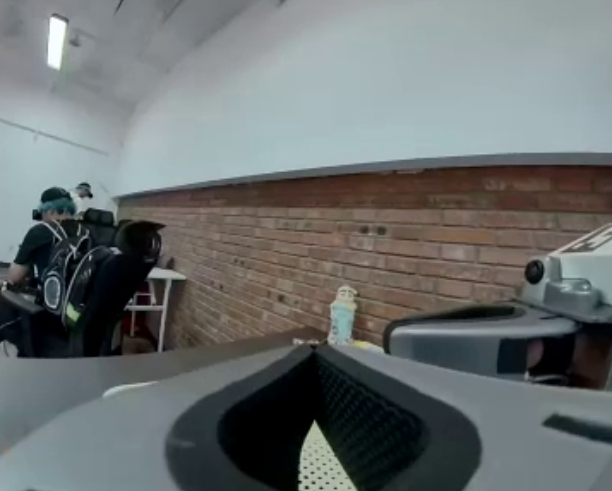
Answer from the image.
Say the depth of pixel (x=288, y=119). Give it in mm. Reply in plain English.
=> The camera sees pixel (x=288, y=119) at a depth of 1174 millimetres.
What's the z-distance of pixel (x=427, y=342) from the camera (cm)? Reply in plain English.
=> From where the picture was taken, pixel (x=427, y=342) is about 13.3 centimetres away.
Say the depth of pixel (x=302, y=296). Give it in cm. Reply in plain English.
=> In camera coordinates, pixel (x=302, y=296) has a depth of 117.2 centimetres.
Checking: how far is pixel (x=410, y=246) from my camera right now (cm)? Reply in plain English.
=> From the lens, pixel (x=410, y=246) is about 89.5 centimetres away.
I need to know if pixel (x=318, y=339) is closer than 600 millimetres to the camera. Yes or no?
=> no
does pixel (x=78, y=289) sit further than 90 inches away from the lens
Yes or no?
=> no
